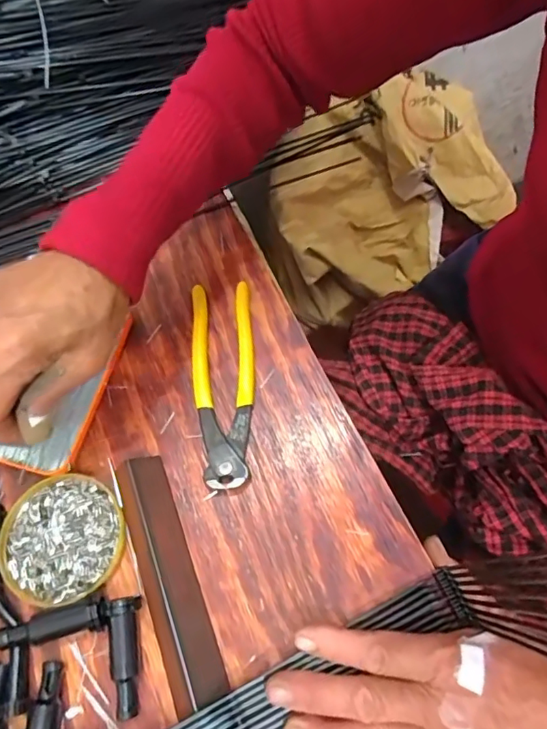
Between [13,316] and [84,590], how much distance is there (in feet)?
0.609

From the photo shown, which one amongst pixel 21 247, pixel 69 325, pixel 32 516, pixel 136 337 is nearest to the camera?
pixel 69 325

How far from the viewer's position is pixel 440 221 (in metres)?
0.793

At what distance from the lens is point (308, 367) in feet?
1.318

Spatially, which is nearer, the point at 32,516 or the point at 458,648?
the point at 458,648

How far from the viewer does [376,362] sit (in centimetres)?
56.8

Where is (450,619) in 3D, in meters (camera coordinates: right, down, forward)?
(0.109, 0.157, 0.313)

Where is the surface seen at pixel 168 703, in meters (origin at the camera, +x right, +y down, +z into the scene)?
(-0.064, 0.207, 0.313)

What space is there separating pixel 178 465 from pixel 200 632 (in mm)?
111

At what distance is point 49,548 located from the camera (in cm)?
35.2

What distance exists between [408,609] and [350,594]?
0.036m

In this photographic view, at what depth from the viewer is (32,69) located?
0.490 meters

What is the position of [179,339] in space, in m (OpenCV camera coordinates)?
(-0.076, -0.021, 0.415)

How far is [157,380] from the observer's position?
1.319ft

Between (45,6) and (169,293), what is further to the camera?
(45,6)

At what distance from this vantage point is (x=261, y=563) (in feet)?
1.122

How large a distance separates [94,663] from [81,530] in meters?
0.083

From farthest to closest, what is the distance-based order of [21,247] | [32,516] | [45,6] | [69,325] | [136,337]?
1. [45,6]
2. [21,247]
3. [136,337]
4. [32,516]
5. [69,325]

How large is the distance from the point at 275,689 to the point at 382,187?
72.1cm

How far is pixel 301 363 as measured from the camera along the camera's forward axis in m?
0.403

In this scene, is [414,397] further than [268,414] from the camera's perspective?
Yes

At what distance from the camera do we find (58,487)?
366 mm

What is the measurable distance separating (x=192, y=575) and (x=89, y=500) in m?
0.091
